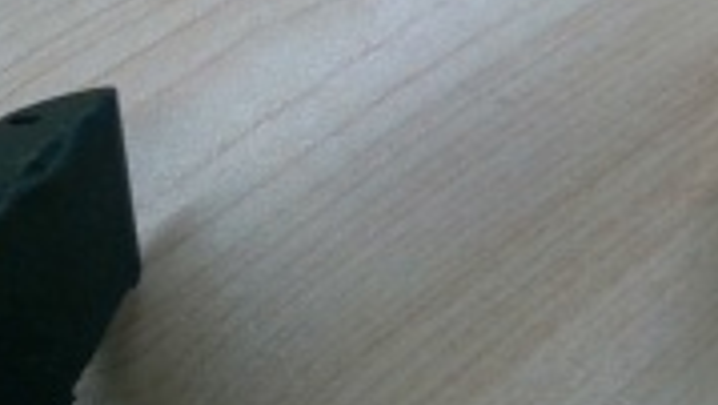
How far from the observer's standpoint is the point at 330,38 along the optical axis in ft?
0.374

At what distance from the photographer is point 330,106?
11.0 centimetres

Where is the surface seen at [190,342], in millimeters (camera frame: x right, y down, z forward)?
(-19, 16, 100)

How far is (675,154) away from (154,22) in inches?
2.74

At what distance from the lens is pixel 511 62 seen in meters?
0.111

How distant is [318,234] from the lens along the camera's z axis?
0.342ft

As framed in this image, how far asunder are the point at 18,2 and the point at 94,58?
0.048 feet

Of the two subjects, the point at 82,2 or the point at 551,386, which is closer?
the point at 551,386

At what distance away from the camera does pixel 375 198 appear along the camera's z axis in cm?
10.5

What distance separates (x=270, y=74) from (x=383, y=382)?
4.2 cm

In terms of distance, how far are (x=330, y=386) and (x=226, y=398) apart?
0.037 ft

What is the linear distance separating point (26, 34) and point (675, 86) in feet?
0.279

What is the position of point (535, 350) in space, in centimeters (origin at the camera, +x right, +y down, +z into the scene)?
(2.0, 1.7, 9.7)

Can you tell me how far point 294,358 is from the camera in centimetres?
9.9

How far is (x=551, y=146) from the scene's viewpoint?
4.19 inches

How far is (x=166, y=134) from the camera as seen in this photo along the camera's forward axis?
11.0cm

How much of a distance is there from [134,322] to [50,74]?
0.036 meters

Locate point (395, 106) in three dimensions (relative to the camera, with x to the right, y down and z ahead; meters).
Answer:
(0.005, -0.012, 0.110)

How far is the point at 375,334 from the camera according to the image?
99 millimetres
